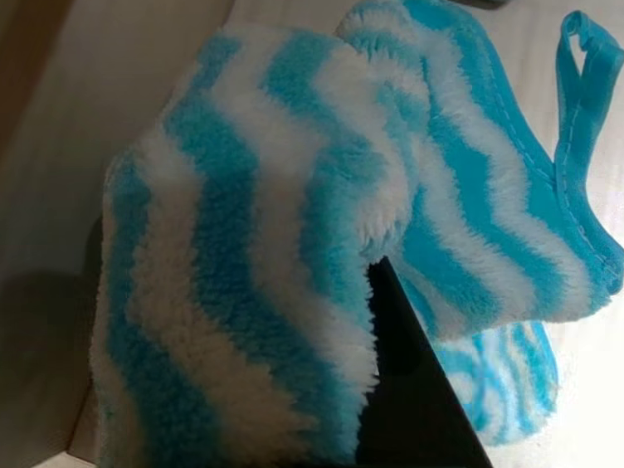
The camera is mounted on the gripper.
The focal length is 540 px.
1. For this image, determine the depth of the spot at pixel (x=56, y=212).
18.6cm.
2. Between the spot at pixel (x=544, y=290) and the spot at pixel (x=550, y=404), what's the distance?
17.5cm.
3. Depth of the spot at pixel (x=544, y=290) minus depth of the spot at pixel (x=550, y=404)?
-14.7cm.
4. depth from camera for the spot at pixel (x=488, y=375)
25.2cm.
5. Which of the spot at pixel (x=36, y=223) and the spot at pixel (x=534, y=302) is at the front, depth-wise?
The spot at pixel (x=534, y=302).
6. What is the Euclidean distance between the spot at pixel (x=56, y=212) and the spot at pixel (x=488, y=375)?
19.7cm.
